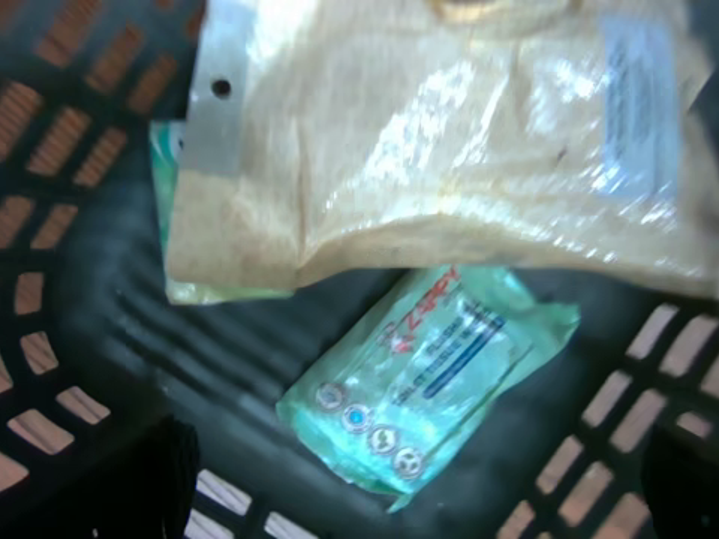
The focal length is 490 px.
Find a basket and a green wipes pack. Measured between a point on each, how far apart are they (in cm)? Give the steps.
Basket: pixel (75, 361), depth ~ 20.5 cm
Green wipes pack: pixel (385, 409), depth ~ 21.2 cm
Offset in the image plane ~ 13.4 cm
Depth offset = 21.2 - 20.5 = 0.7 cm
Distance = sqrt(offset in the image plane**2 + depth offset**2) = sqrt(13.4**2 + 0.7**2) = 13.4 cm
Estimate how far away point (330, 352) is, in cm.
21.9
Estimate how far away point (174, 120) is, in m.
0.201
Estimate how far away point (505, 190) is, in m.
0.188
